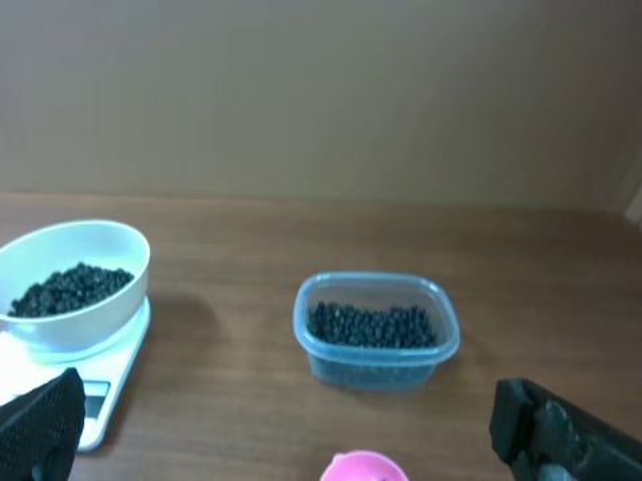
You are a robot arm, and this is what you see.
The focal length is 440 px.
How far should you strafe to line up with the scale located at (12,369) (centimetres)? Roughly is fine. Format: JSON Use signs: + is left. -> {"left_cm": 28}
